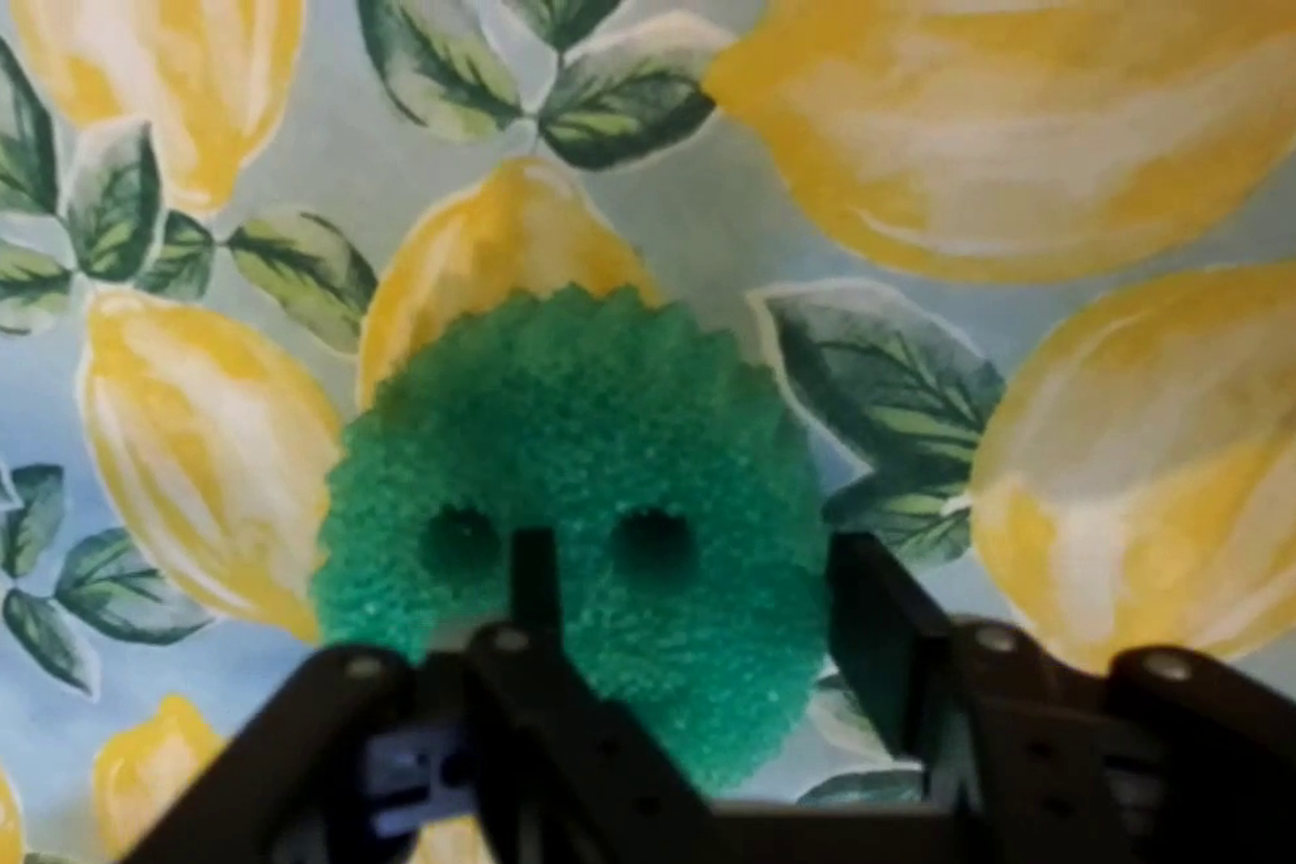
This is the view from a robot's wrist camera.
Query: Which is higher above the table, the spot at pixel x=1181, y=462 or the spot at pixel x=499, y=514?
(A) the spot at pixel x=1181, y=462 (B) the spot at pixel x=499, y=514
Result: (B) the spot at pixel x=499, y=514
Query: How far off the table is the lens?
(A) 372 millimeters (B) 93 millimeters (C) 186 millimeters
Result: (C) 186 millimeters
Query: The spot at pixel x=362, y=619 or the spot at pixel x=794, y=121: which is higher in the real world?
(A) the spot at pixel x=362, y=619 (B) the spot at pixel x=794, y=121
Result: (A) the spot at pixel x=362, y=619
